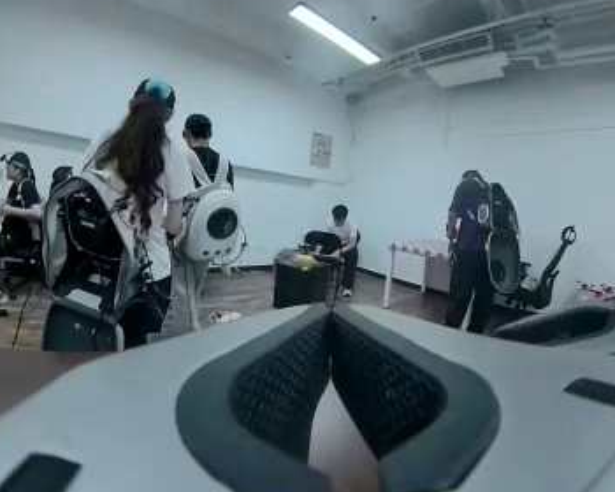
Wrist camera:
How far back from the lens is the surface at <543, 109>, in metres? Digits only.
2.311
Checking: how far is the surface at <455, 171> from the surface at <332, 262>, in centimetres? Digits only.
216.9
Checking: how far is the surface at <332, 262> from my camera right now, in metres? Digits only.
3.436
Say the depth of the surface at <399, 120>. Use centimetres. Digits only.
392.5
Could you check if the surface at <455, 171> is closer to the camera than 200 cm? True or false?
False
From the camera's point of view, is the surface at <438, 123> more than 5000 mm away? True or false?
False
